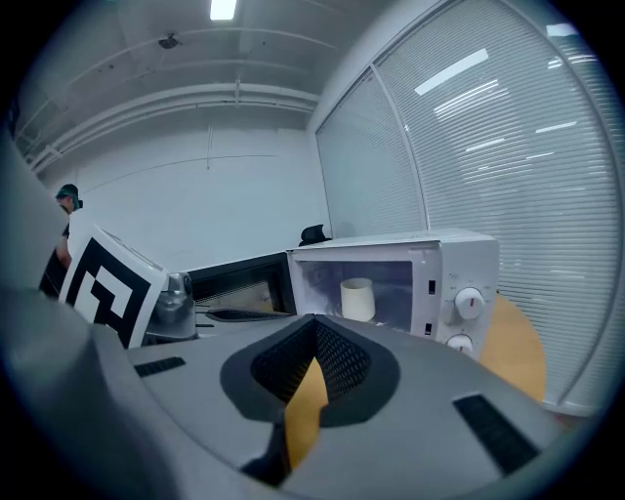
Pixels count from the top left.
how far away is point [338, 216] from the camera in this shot 65.0 inches
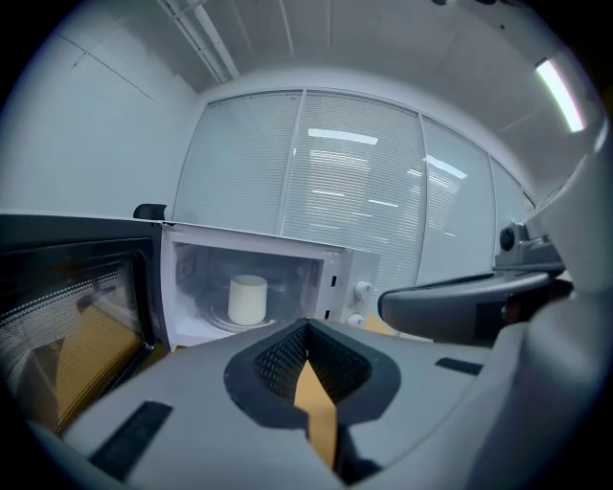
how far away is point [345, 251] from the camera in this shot 11.8 inches
